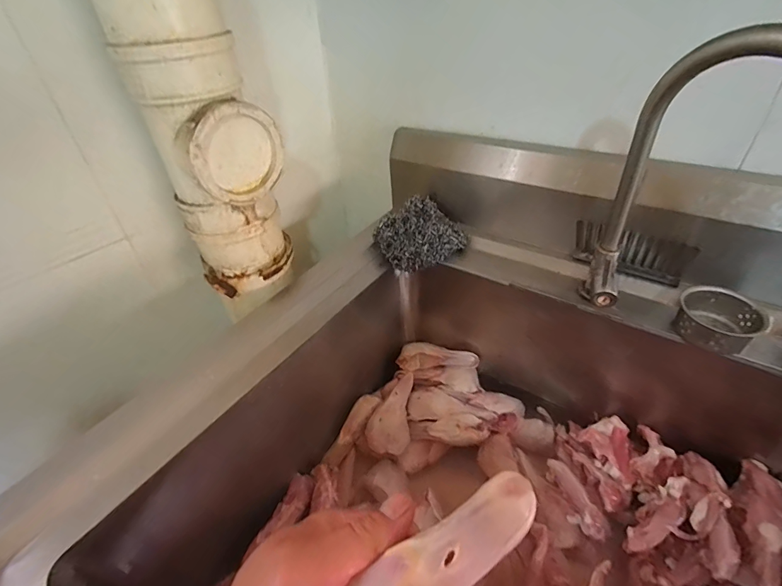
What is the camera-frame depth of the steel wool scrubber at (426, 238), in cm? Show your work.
Edge pixels: (384, 258), (449, 218)
Physical size across the view ≈ 11.3 cm
Size in the image = √((449 - 384)² + (258 - 218)²) = 76 px
Focal length ≈ 400 px
Distance from the camera = focal length · physical size / size in the image = 400 · 11.3 / 76 = 59.5 cm
